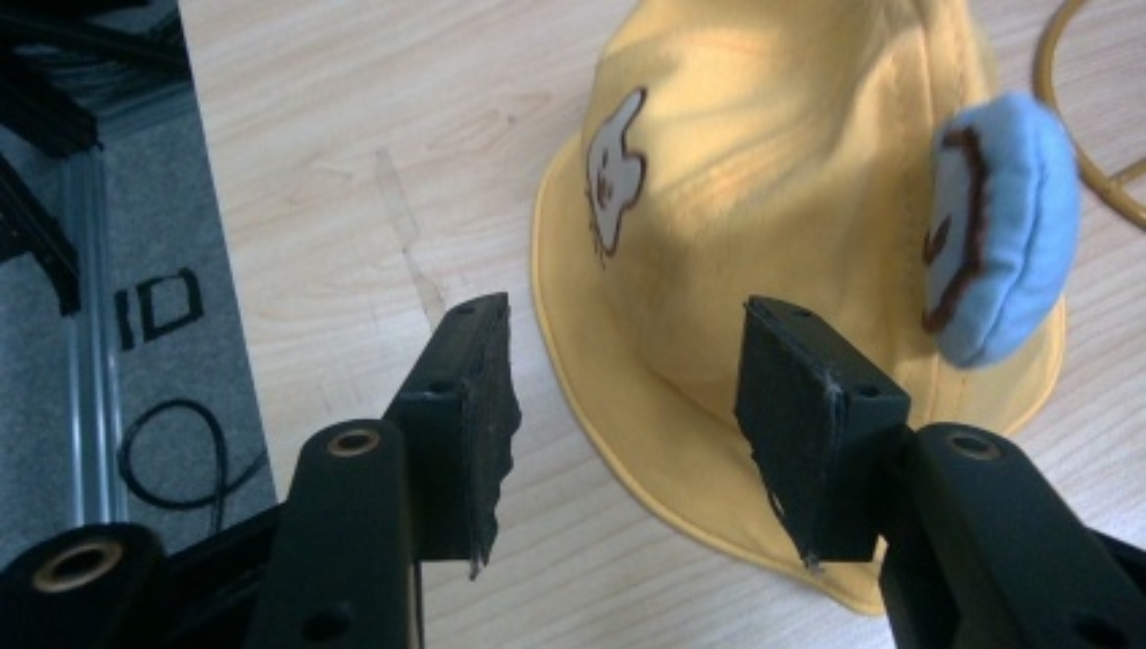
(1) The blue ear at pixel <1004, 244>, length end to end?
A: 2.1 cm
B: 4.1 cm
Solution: B
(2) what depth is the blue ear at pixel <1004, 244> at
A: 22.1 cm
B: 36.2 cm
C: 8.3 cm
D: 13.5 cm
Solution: C
